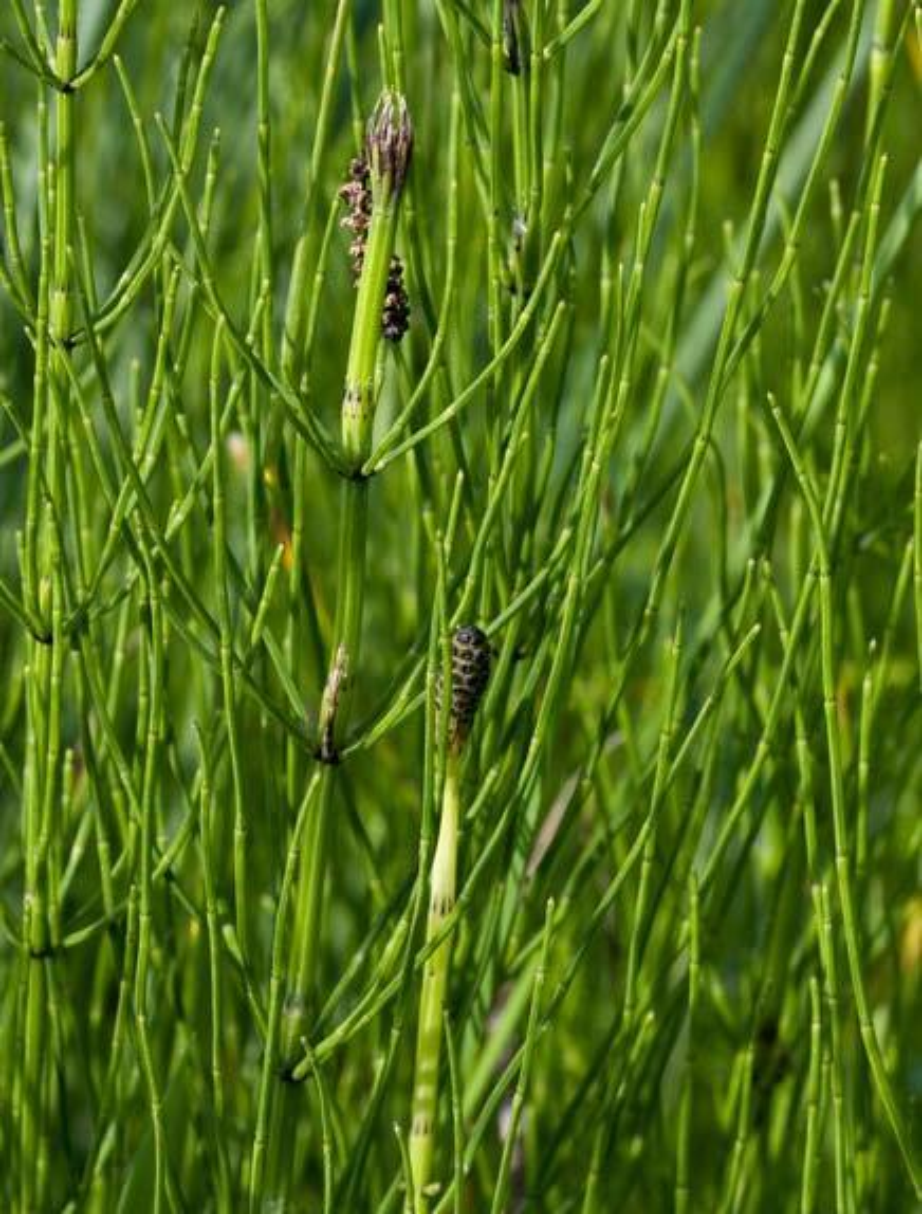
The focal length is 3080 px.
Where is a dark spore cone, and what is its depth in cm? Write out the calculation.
Location: (468, 677)
Endpoints: (459, 745), (472, 624)
Apparent size = √((472 − 459)² + (745 − 624)²) = 122 px
Real size ≈ 1.8 cm
Depth = focal length × real size / apparent size = 3080 × 1.8 / 122 = 45.4 cm
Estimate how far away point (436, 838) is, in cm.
46.7
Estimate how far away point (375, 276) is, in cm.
45.1
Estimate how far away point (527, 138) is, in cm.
46.8
